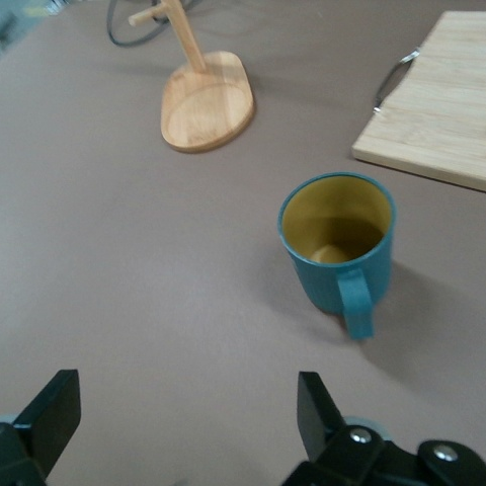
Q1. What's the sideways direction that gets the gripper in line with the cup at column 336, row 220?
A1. Right

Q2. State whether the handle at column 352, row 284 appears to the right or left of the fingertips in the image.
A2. Right

